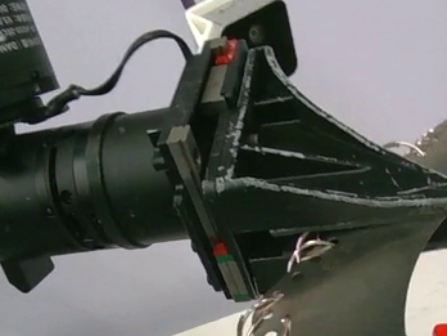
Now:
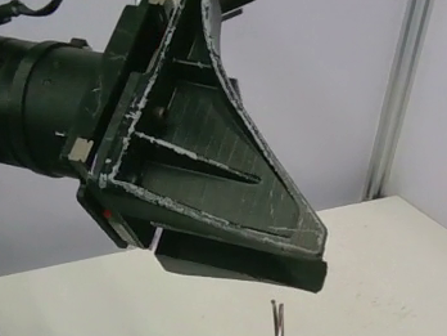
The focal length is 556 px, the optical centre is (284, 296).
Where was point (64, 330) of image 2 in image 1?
out of view
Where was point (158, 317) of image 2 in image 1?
out of view
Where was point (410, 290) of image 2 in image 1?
out of view
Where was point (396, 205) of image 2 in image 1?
out of view
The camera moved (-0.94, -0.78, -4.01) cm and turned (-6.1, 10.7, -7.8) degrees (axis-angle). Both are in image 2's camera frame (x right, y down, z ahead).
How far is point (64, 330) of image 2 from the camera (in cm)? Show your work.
Match in image 1: out of view, so can't triangulate
Estimated depth ≈ 63.1 cm
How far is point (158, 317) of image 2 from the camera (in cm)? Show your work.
Match in image 1: out of view, so can't triangulate
Estimated depth ≈ 66.9 cm
